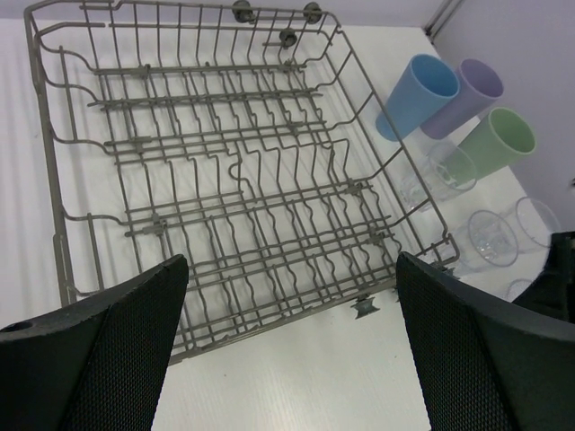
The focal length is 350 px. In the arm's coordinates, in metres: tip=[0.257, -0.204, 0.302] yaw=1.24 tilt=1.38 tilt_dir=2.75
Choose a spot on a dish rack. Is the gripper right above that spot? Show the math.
Dish rack: pixel (208, 130)
Going straight down, the gripper lands at: (223, 337)
Error right in the picture ≈ -0.038 m
Error up in the picture ≈ 0.299 m
Picture right, in the arm's axes = (cos(yaw), sin(yaw)) = (cos(1.24), sin(1.24)) = (0.325, 0.946)
Picture up, in the arm's axes = (-sin(yaw), cos(yaw)) = (-0.946, 0.325)
Move = error right · picture right + error up · picture up = -0.038 · (0.325, 0.946) + 0.299 · (-0.946, 0.325) = (-0.295, 0.061) m
New position = tip + move = (0.257, -0.204) + (-0.295, 0.061) = (-0.038, -0.143) m
Length of the move = √((-0.295)² + 0.061²) = 0.301 m
Lined up (within 0.02 m)? 0.301 ≥ 0.02, so no
